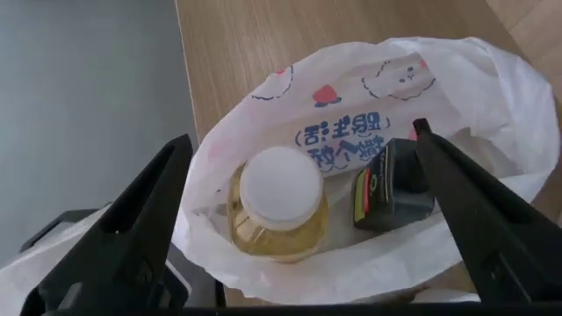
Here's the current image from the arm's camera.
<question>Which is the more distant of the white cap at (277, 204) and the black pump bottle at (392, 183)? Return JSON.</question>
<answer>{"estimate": "black pump bottle"}</answer>
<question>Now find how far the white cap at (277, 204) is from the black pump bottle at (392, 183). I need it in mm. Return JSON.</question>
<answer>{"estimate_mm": 117}</answer>
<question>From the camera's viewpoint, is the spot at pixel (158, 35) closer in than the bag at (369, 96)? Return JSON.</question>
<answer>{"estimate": false}</answer>
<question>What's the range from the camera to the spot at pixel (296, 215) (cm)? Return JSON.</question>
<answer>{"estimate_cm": 12.3}</answer>
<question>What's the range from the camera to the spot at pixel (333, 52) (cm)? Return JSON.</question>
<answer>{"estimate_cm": 29.9}</answer>
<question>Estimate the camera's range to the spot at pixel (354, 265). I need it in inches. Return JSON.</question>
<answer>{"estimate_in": 8.0}</answer>
